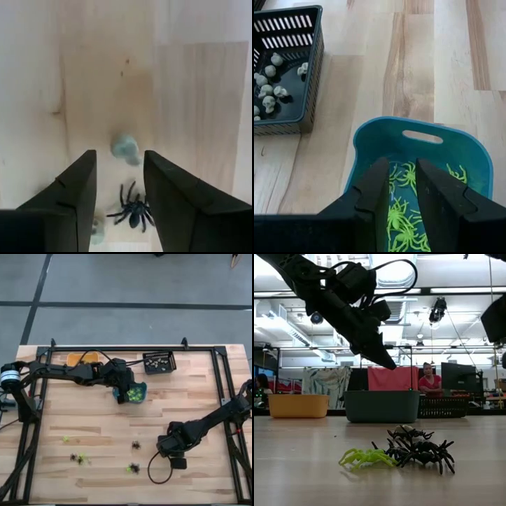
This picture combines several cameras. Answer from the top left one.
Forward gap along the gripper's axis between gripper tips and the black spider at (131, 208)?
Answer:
I'd say 0.7 cm.
